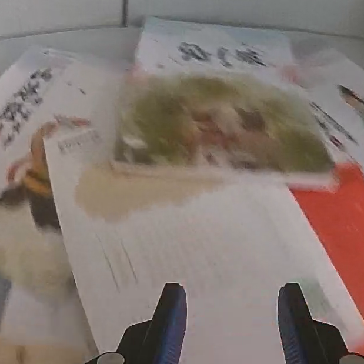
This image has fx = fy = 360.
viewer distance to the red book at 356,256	24 cm
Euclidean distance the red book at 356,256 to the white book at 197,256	12 cm
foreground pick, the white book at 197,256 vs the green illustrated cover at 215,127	The white book
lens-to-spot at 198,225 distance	24 cm
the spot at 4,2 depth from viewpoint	32 cm
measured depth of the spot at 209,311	21 cm
